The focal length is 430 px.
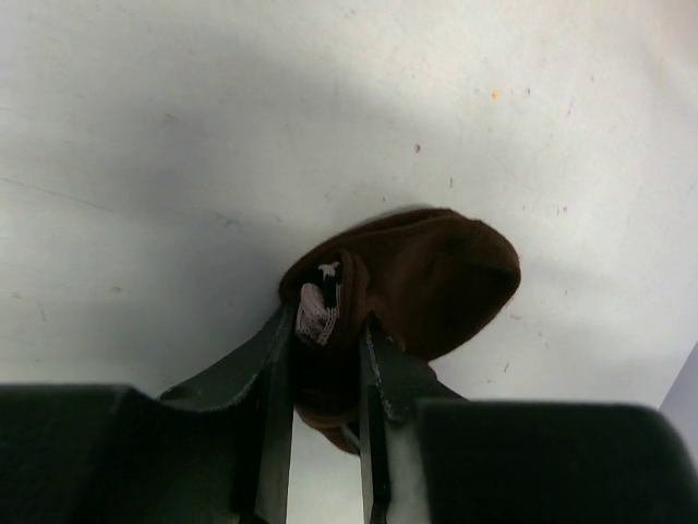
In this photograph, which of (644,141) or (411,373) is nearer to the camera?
(411,373)

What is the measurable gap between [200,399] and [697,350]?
0.728 metres

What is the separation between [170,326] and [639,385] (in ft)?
1.709

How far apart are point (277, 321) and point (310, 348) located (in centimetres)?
2.1

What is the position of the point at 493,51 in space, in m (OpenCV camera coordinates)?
(0.056, -0.082, 0.163)

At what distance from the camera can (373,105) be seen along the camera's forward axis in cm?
14.2

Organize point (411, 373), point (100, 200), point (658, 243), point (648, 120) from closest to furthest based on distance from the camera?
point (411, 373)
point (100, 200)
point (648, 120)
point (658, 243)

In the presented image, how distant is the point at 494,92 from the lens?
0.171 metres

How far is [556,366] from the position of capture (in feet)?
1.029

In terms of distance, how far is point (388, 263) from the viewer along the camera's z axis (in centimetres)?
15.6

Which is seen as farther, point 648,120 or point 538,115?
point 648,120

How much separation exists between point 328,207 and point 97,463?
4.64 inches

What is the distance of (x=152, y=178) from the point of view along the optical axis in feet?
0.367

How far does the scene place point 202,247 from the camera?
12.7cm

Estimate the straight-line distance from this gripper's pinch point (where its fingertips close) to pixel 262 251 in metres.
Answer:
0.033

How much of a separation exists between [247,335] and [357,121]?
0.081 meters

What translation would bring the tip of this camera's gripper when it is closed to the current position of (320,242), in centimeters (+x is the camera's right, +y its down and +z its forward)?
(-0.4, -2.5, 0.1)

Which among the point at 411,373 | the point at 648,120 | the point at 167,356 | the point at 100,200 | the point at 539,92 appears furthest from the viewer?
the point at 648,120

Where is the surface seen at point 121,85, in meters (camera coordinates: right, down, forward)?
(-0.054, -0.043, 0.100)

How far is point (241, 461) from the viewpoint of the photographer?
0.070 meters

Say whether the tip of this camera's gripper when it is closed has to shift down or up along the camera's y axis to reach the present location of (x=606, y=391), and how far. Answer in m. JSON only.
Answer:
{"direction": "down", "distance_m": 0.104}

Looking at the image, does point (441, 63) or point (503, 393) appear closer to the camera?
point (441, 63)

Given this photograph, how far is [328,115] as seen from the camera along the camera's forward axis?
134 millimetres

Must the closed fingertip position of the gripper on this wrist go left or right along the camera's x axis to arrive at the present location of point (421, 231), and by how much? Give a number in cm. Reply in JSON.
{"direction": "right", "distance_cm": 3.3}

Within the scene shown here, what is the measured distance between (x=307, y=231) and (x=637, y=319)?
1.195 feet

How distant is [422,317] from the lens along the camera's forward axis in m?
0.180

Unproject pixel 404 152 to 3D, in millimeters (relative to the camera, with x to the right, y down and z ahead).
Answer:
(21, -41, 157)
